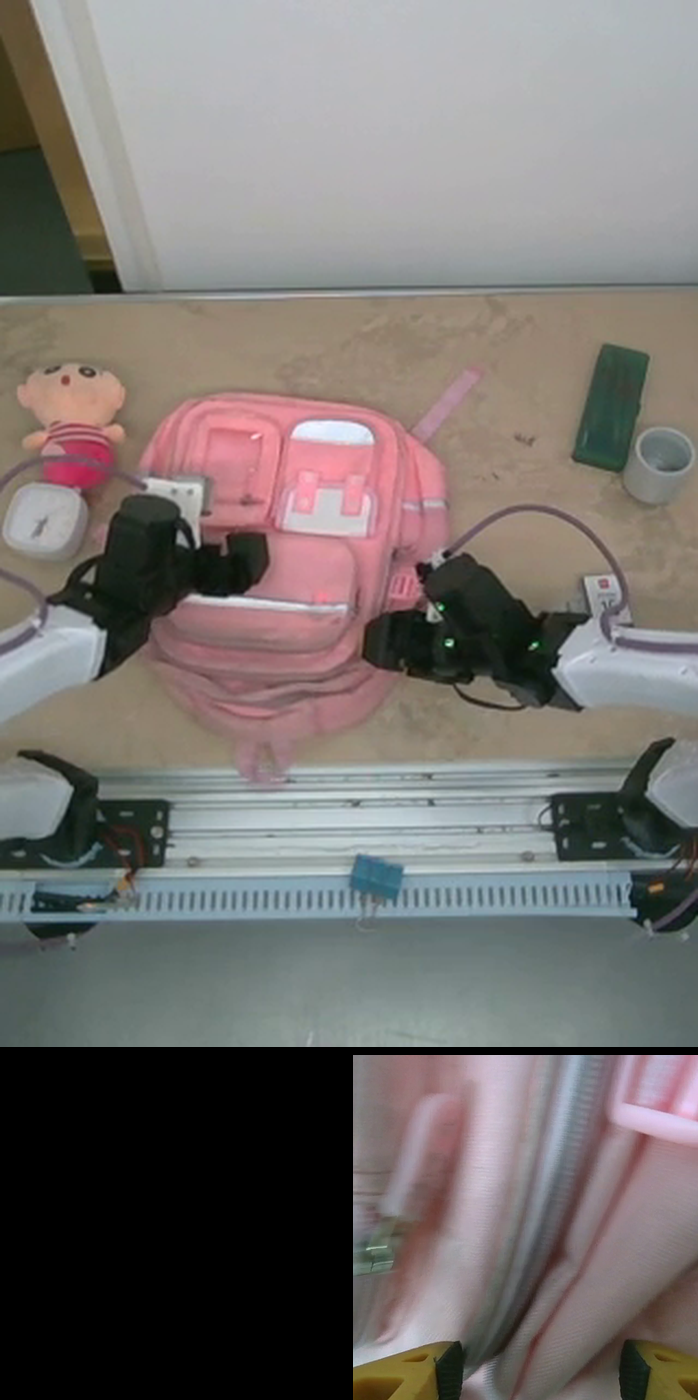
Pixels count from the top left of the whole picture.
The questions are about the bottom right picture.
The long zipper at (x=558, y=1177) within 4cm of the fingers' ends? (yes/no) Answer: No
